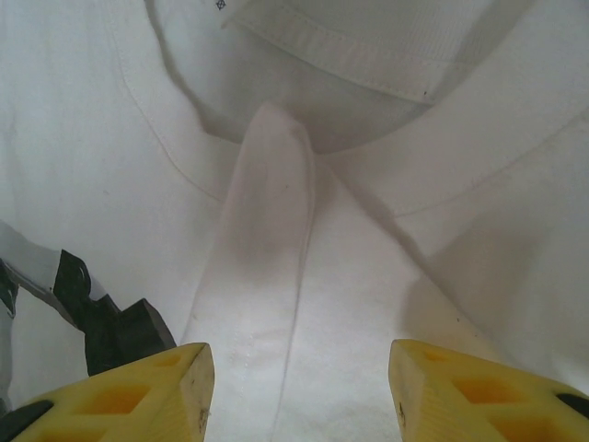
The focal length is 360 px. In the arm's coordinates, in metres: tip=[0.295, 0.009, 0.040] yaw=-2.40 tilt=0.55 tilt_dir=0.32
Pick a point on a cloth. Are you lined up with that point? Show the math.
Cloth: pixel (438, 232)
Going straight down, the gripper lands at: (343, 312)
Gap right in the image ≈ 0.028 m
Gap up in the image ≈ 0.030 m
Image right, in the arm's axes = (cos(yaw), sin(yaw)) = (cos(-2.40), sin(-2.40)) = (-0.737, -0.675)
Image up, in the arm's axes = (-sin(yaw), cos(yaw)) = (0.675, -0.737)
Move = gap right × image right + gap up × image up = 0.028 × (-0.737, -0.675) + 0.030 × (0.675, -0.737) = (0.000, -0.041) m
Target = tip + move = (0.295, 0.009) + (0.000, -0.041) = (0.295, -0.032) m
Length of the move = √(0.000² + (-0.041)²) = 0.041 m
Lined up (within 0.02 m)? 0.041 ≥ 0.02, so no
